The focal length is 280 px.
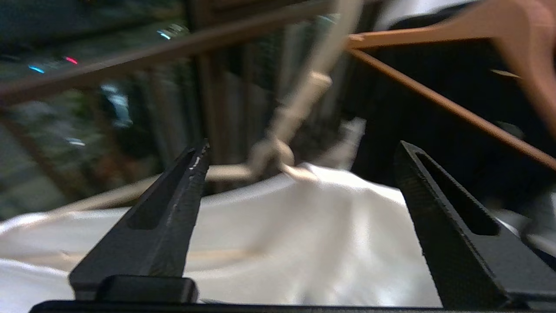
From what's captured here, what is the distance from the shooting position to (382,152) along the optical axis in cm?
72.7

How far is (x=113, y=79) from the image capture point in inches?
20.88
